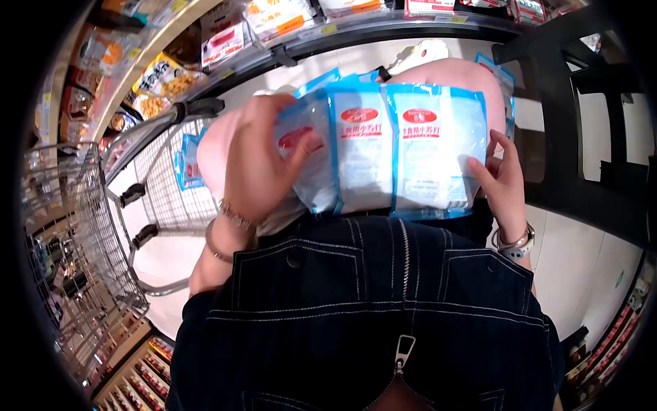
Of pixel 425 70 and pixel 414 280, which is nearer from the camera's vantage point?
pixel 414 280

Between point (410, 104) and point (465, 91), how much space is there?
81 mm

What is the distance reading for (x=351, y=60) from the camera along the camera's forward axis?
1.431 ft

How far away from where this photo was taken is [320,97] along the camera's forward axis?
22.2 centimetres

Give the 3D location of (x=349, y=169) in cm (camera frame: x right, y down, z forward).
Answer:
(0.9, -4.4, 26.5)

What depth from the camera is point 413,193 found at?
269mm

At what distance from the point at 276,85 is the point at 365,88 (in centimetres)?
36.5

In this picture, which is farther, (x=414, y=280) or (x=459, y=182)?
(x=459, y=182)

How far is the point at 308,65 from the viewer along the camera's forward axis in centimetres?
45.6

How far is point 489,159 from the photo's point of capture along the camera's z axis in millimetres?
238

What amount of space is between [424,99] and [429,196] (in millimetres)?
126

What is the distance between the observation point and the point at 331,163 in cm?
26.5

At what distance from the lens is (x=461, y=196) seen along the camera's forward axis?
10.17 inches

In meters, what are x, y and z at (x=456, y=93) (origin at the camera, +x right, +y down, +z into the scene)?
(0.143, -0.138, 0.209)

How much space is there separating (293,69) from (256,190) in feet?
1.487

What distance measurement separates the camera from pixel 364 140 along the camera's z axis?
0.829 feet

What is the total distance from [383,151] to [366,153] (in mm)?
23

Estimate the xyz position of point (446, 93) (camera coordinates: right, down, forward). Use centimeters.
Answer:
(12.8, -13.6, 21.0)

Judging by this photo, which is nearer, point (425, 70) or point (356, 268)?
point (356, 268)

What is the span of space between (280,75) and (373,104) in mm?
377

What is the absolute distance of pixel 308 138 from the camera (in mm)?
198
